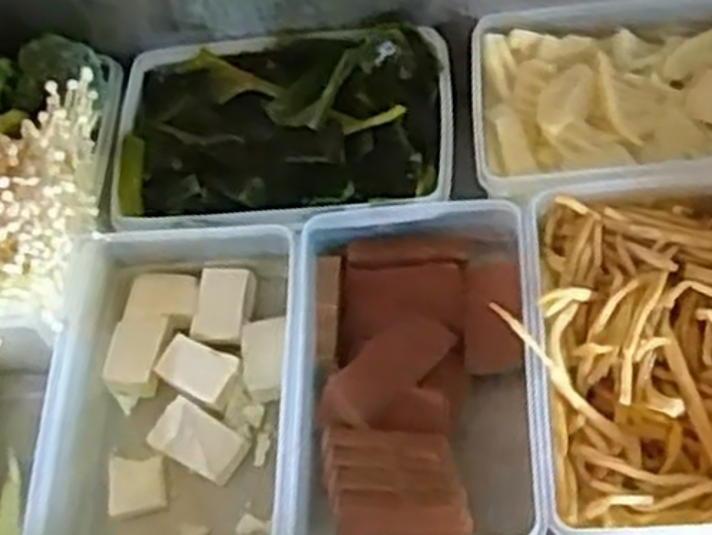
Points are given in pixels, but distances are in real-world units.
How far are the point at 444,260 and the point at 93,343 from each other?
202 millimetres

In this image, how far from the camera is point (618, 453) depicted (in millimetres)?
487

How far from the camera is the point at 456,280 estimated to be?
1.861 ft

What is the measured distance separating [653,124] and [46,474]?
38.6cm

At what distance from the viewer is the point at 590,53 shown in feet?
2.005

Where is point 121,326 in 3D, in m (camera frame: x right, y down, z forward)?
(-0.135, 0.034, 0.586)

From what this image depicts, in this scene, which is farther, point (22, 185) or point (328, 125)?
point (328, 125)

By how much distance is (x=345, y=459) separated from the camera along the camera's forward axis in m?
0.516

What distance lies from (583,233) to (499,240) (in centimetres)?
5.2

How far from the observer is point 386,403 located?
526 millimetres

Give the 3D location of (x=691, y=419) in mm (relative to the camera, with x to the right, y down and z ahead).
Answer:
(163, 74, 486)

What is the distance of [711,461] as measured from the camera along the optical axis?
48.1cm

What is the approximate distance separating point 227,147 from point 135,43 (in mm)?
105

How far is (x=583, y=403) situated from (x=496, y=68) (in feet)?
0.720

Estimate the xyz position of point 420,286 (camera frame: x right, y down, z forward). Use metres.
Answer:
(0.036, 0.010, 0.569)

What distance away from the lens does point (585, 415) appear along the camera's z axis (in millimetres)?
495

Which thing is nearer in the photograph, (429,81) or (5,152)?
(5,152)

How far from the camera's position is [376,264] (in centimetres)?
57.3

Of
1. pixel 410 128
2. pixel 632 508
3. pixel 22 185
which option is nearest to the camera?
pixel 632 508

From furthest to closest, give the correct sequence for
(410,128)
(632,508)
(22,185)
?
(410,128) > (22,185) > (632,508)

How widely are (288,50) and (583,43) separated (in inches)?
7.06

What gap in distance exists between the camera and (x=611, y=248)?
0.532m

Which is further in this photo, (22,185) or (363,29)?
(363,29)
